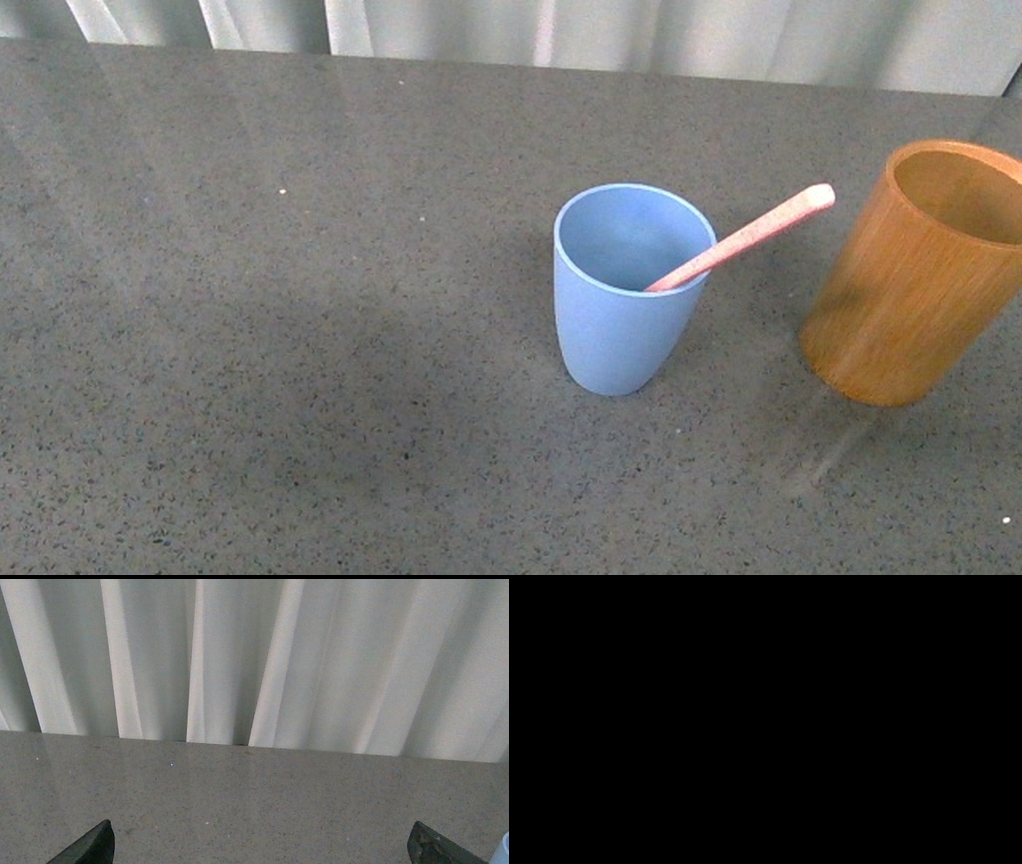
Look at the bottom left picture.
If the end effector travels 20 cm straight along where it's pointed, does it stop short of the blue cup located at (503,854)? No
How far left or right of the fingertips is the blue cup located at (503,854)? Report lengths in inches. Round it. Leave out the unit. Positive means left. -10
